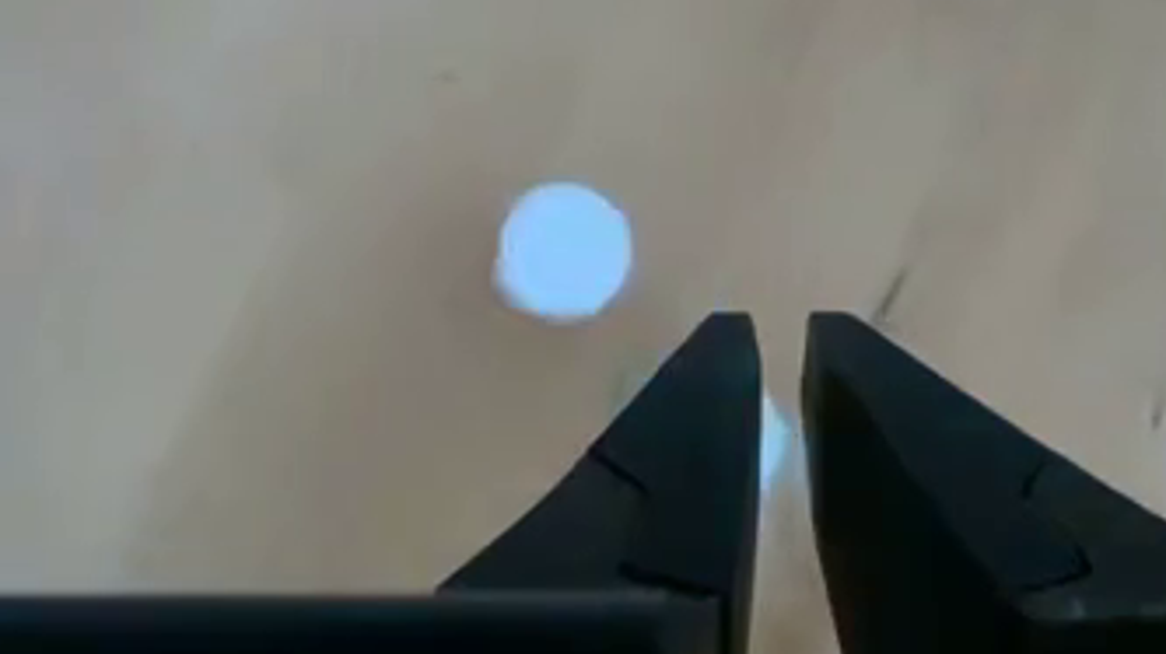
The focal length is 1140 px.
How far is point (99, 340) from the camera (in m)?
0.258
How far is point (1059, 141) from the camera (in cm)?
32.0
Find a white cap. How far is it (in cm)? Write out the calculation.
Position in the image: (568, 243)
Opposite edges: (544, 315), (587, 185)
Size in the image = sqrt((587 - 544)**2 + (315 - 185)**2) = 137 px
True size ~ 2.7 cm
Distance = focal length * true size / size in the image = 1140 * 2.7 / 137 = 22.5 cm
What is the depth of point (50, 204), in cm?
25.8
